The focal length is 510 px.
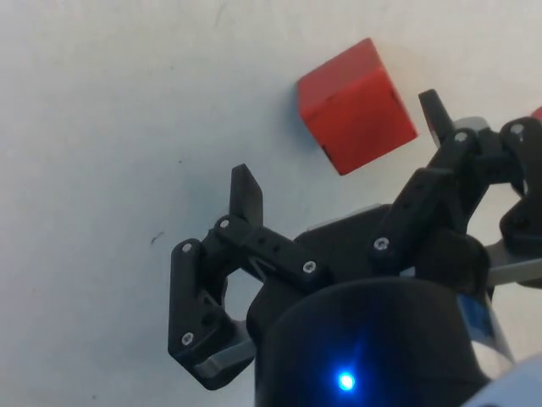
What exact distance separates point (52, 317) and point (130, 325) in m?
0.066

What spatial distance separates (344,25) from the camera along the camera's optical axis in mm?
298

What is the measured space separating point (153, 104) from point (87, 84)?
4.1 cm

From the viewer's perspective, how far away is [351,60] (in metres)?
0.291

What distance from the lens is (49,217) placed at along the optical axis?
0.381 meters

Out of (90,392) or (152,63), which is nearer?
(152,63)

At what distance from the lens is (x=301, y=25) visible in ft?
0.981

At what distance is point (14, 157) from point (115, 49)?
0.110m

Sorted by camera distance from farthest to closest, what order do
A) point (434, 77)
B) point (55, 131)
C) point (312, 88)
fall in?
point (55, 131)
point (434, 77)
point (312, 88)

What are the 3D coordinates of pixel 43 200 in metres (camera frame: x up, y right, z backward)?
(0.009, -0.165, -0.373)

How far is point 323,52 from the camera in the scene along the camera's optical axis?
1.009 feet

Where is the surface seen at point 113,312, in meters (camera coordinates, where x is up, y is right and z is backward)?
(-0.084, -0.134, -0.438)

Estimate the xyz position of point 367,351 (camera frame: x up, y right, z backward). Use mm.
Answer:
(-29, 20, -109)

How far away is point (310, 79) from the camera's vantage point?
306 millimetres

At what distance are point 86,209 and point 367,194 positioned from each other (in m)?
0.203

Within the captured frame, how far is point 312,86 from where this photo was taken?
0.296 meters

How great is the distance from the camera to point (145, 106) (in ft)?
1.082

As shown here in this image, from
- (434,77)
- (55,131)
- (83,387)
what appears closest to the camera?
(434,77)

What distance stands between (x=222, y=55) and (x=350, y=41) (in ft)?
0.250

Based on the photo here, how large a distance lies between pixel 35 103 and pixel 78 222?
94 millimetres

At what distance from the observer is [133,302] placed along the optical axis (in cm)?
43.1

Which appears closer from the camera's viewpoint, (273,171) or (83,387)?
(273,171)

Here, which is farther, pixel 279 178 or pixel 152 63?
pixel 279 178
